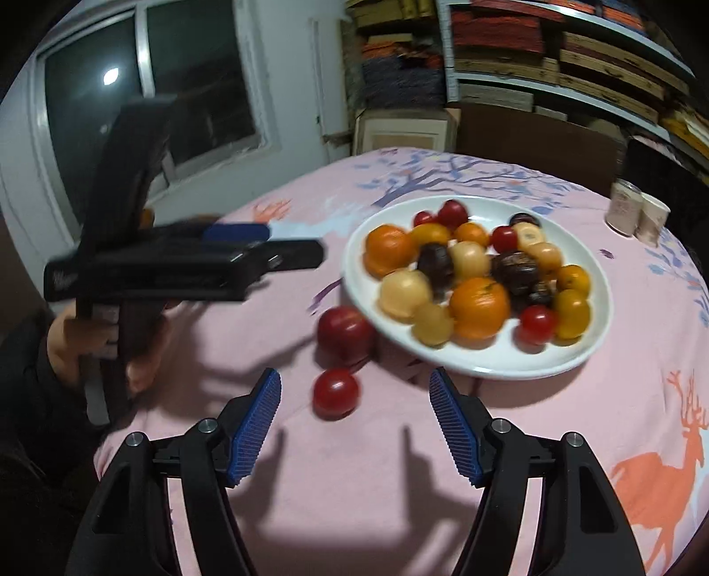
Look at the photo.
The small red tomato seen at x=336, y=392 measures three centimetres across.
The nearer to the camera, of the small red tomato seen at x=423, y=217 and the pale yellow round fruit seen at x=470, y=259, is the pale yellow round fruit.
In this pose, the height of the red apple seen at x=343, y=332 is three centimetres.
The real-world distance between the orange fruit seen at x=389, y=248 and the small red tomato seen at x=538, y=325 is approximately thirteen centimetres.
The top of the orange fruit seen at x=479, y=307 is four centimetres above the table.
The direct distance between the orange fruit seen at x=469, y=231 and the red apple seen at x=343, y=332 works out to sixteen centimetres.
